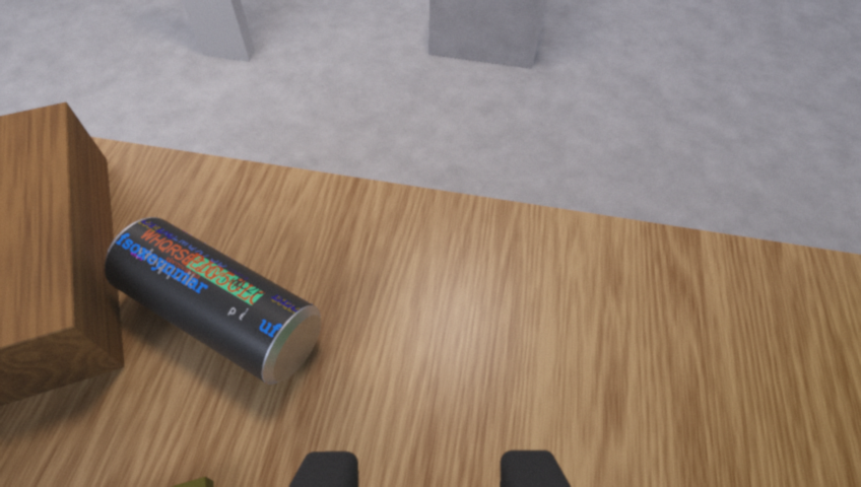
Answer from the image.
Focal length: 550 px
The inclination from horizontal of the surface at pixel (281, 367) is 90 deg.
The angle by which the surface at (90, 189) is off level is 90 deg.
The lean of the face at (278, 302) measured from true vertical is 65 deg.
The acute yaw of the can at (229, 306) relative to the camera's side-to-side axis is 30 deg.
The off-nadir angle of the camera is 33 deg.
